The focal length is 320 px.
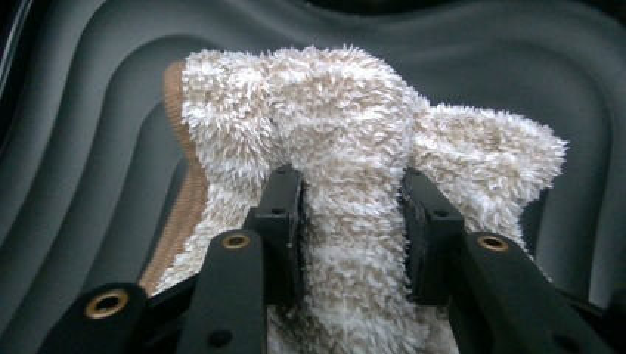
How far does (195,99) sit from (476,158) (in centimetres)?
10.4

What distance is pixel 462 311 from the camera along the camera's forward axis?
2.77 inches

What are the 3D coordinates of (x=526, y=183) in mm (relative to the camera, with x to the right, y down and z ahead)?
(66, 2, 99)

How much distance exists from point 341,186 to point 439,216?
2.8cm

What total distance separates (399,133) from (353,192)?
0.028m

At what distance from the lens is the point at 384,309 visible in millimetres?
82

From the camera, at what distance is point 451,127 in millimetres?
124

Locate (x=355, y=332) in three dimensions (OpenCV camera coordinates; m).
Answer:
(0.011, 0.039, 0.080)

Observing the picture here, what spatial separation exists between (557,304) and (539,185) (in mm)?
56

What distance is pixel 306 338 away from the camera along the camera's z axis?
0.084 metres

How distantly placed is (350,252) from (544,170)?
0.224 feet

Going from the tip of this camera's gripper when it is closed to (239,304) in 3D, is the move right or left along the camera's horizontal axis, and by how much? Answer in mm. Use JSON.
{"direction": "left", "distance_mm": 21}

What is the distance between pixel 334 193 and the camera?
9.5cm

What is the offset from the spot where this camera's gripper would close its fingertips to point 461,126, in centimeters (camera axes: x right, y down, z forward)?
(4.8, -2.6, 0.9)

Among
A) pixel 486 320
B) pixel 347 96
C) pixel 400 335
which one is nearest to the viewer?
pixel 486 320

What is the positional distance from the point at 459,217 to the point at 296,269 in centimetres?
4.3

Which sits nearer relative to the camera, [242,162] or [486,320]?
[486,320]

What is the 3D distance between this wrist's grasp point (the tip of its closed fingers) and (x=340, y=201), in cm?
1.9

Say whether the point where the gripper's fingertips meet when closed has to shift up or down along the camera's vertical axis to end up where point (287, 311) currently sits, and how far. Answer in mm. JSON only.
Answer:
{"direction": "down", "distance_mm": 30}

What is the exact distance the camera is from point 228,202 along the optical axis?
122 millimetres

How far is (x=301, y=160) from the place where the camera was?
111mm

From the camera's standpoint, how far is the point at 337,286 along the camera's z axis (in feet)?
0.278

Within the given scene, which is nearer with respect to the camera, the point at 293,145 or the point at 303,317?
the point at 303,317

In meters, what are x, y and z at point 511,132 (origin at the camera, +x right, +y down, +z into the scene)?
(0.071, -0.016, 0.114)

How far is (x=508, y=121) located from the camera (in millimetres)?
118

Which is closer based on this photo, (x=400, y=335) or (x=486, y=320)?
(x=486, y=320)

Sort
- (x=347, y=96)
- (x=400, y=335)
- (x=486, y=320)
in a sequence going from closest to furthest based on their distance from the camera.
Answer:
(x=486, y=320)
(x=400, y=335)
(x=347, y=96)
